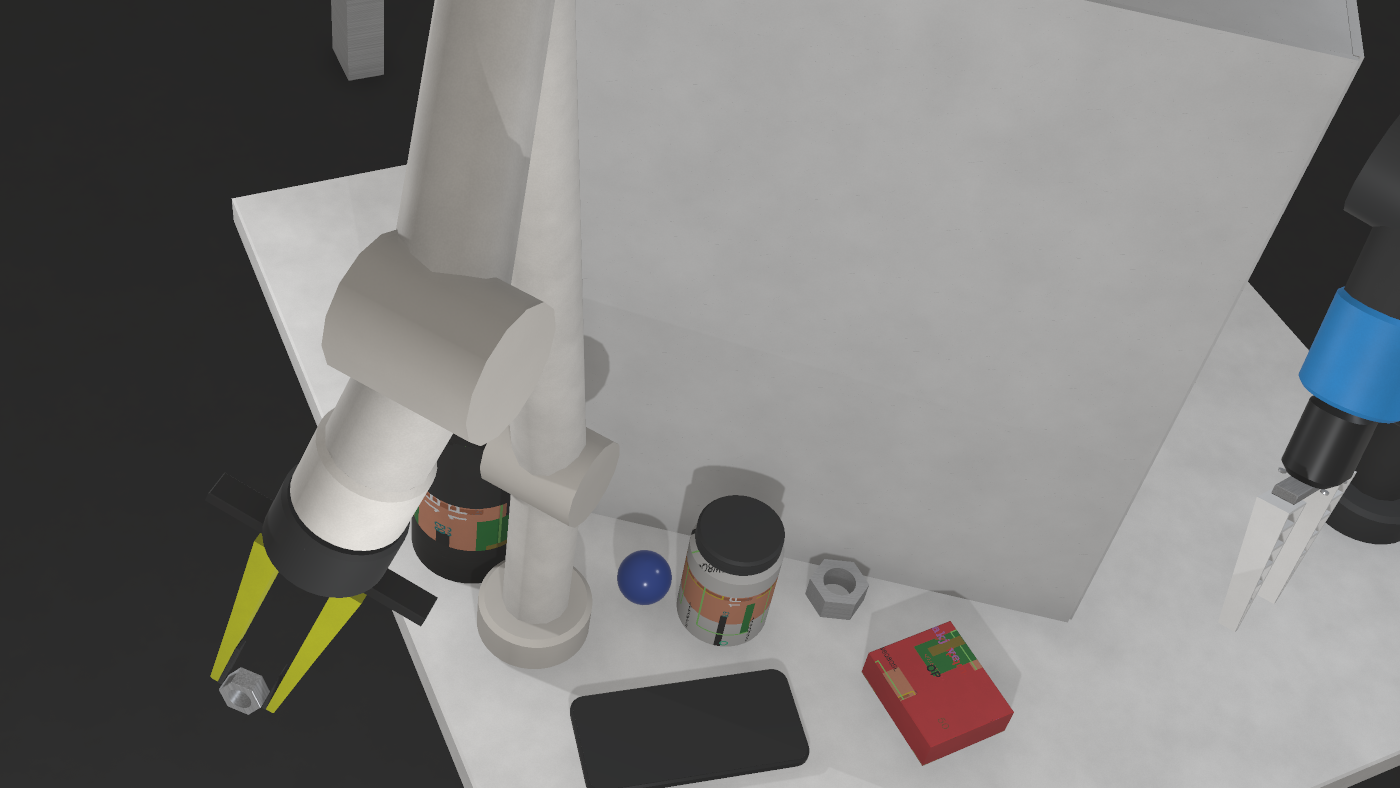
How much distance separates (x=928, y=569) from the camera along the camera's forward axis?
4.176ft

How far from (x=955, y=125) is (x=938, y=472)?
0.301 m

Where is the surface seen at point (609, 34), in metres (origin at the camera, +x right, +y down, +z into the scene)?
(-0.052, -0.205, 0.974)

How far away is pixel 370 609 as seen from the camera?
82.34 inches

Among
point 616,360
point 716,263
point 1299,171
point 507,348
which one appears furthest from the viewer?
point 616,360

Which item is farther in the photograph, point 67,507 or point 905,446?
point 67,507

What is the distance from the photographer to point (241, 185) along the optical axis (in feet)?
8.379

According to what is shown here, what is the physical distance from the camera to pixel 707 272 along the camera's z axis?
3.591 ft

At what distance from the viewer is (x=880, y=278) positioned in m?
1.071

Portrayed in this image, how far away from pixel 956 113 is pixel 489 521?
0.440 m

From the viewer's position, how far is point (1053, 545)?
4.025ft

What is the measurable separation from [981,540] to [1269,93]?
16.76 inches

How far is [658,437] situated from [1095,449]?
30.4cm

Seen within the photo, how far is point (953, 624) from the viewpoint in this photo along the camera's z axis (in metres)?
1.273

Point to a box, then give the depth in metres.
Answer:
(936, 692), 1.199 metres

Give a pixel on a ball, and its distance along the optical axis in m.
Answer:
(644, 577), 1.220 m

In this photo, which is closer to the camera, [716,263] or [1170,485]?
[716,263]

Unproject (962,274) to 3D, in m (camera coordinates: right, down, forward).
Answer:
(0.162, -0.074, 1.057)

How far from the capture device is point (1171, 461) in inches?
55.60
